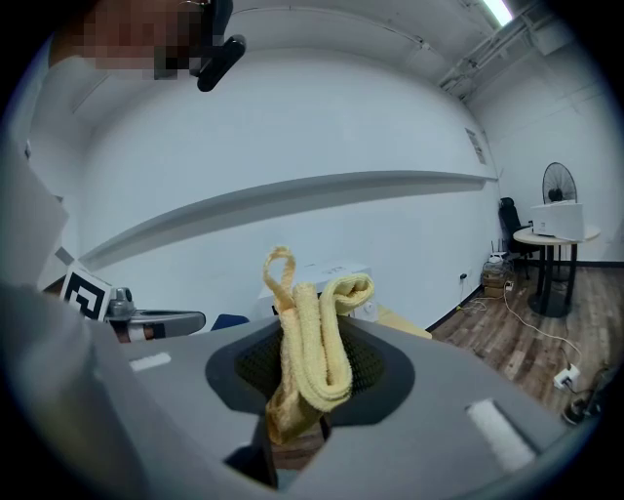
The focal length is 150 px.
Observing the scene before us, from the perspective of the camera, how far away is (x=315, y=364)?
0.246ft

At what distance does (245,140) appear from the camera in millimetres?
724

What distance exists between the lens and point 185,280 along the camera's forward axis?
2.686 feet

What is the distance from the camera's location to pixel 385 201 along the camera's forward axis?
1023mm

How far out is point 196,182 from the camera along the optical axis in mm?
679

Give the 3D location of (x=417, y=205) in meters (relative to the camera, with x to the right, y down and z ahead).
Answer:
(0.911, -0.353, 1.074)

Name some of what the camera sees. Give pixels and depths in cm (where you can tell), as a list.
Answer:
- microwave (336, 269)
- cloth (314, 347): 8.1 cm

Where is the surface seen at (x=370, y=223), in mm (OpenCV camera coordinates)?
(428, -170, 1003)

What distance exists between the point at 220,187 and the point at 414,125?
1.654 meters

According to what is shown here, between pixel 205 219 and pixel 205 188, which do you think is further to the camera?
pixel 205 219

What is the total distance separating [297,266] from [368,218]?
593mm

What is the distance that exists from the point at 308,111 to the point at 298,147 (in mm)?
332

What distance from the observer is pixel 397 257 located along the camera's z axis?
103.7cm

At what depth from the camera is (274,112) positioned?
2.470ft

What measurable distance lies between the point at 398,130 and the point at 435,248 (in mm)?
1065

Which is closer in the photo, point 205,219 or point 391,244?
point 205,219

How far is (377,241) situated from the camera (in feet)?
3.316
